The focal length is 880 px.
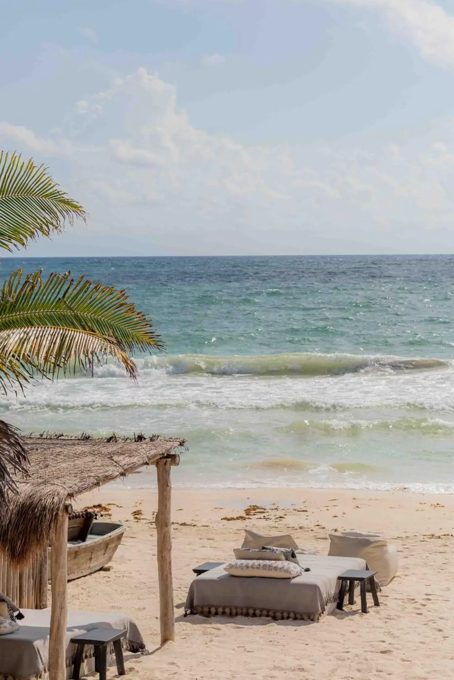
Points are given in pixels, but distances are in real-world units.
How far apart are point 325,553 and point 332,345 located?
2495 centimetres

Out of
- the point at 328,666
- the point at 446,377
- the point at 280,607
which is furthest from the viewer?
the point at 446,377

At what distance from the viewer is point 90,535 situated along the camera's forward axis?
11097mm

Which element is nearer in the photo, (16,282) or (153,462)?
(16,282)

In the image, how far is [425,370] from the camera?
30.1 meters

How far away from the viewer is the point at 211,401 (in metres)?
23.7

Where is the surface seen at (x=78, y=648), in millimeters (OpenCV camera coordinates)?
(-1225, 2550, 7229)

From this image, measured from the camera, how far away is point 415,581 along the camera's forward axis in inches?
411

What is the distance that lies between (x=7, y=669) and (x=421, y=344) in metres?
30.5

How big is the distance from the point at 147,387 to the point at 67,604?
63.0 feet

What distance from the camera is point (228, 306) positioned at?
4951cm

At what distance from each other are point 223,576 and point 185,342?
27935 mm

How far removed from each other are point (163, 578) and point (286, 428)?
1199 centimetres

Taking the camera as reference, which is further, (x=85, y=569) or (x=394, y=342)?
(x=394, y=342)

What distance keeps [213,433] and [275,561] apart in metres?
10.2

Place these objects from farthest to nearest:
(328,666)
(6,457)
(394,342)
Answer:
1. (394,342)
2. (328,666)
3. (6,457)

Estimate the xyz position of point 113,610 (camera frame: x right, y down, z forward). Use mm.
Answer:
(-1223, 2906, 9407)

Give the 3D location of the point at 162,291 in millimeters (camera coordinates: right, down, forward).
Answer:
(-4369, -3251, 59046)

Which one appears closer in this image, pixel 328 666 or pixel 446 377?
pixel 328 666

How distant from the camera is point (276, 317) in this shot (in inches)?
1740

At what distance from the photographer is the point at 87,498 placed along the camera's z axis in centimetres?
1517

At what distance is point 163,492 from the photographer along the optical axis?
842cm

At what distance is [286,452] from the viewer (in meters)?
18.1
